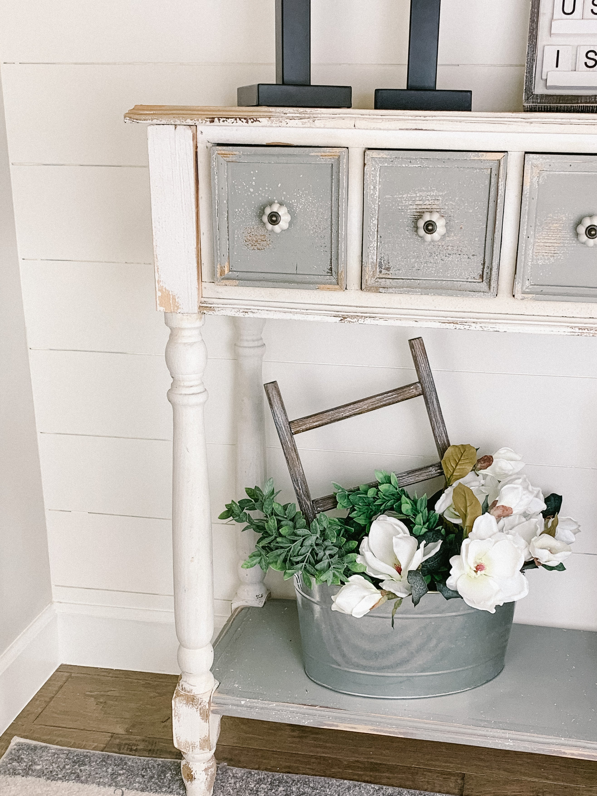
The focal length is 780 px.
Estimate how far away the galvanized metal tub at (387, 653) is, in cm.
116.5
